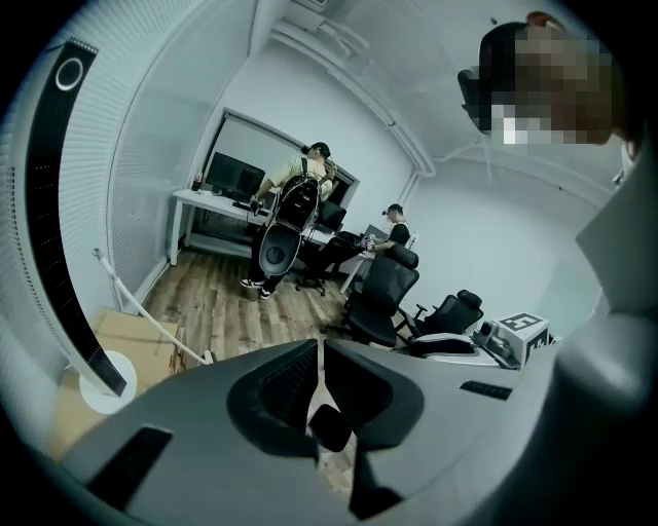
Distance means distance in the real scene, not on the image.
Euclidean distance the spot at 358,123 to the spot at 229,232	9.3 ft
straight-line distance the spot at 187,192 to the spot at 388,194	10.7 ft
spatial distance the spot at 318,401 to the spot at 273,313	2.9 ft
